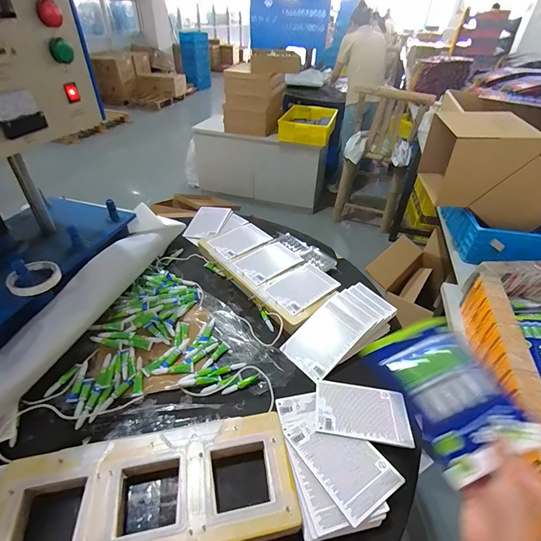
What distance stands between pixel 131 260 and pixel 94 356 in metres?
0.245

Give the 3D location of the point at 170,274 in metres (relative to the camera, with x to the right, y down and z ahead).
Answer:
(-0.267, 0.012, 0.872)

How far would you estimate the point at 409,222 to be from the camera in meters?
2.578

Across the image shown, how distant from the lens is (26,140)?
0.507 metres

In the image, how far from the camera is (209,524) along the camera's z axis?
1.480 feet

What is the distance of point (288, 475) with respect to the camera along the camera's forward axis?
504 mm

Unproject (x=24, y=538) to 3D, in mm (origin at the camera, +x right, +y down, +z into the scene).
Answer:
(-341, 372, 454)

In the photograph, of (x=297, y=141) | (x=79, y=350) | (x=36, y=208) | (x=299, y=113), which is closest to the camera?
(x=79, y=350)

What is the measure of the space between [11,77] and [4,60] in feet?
0.083

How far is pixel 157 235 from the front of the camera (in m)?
0.897

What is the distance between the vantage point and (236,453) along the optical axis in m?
0.551

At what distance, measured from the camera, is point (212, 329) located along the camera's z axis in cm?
75.3

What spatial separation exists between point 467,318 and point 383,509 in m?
0.490

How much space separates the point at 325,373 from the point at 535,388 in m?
0.352

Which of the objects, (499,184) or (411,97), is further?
(411,97)

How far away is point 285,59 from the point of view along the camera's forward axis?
2.261m

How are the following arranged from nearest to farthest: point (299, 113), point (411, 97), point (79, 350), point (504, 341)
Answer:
point (504, 341) → point (79, 350) → point (411, 97) → point (299, 113)

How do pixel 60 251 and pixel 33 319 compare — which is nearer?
pixel 33 319

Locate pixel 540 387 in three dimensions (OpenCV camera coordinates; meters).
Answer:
(0.447, 0.194, 0.543)

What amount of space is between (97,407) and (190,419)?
17.4 cm

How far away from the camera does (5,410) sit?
22.36 inches

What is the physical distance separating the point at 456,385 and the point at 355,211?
2.516 metres

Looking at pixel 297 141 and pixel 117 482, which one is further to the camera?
pixel 297 141
